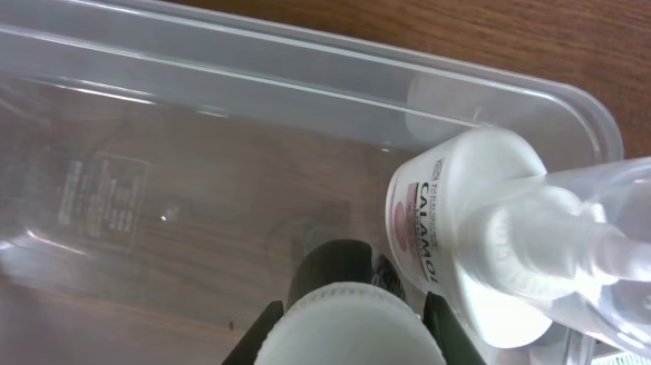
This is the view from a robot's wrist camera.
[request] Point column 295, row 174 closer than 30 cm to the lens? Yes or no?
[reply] yes
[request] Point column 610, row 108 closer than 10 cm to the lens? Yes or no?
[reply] no
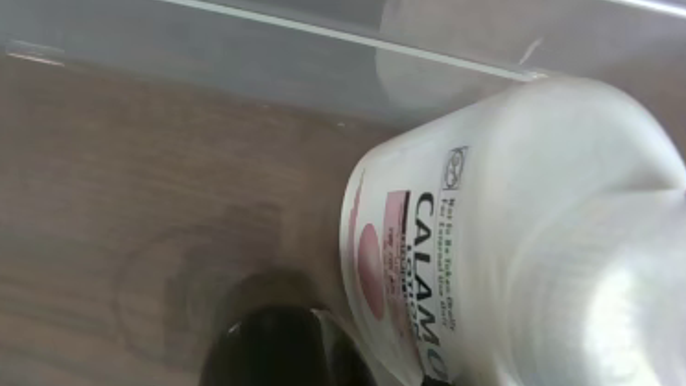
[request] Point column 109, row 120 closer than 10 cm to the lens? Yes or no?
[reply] no
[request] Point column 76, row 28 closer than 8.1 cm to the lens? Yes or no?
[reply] no
